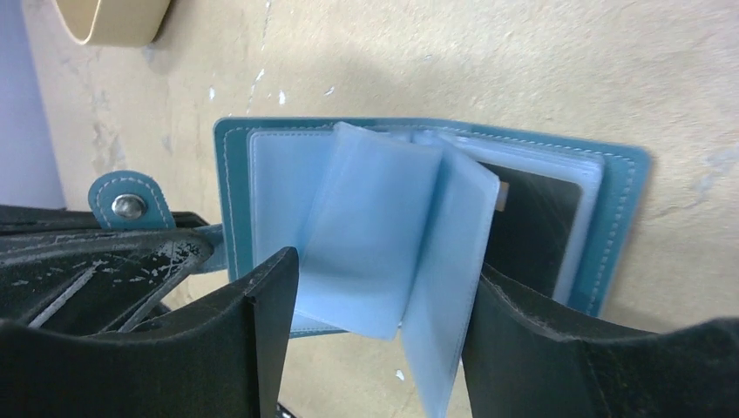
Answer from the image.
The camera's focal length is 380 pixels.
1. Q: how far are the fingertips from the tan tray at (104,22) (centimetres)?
23.2cm
